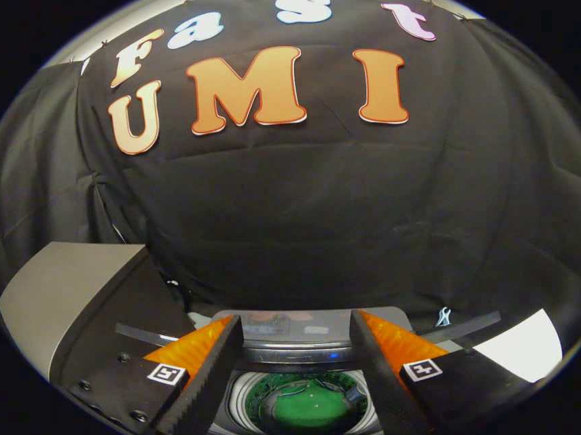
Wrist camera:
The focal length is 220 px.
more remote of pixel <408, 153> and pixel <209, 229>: Pixel <209, 229>
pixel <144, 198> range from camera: 878 mm
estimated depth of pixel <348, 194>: 714 mm
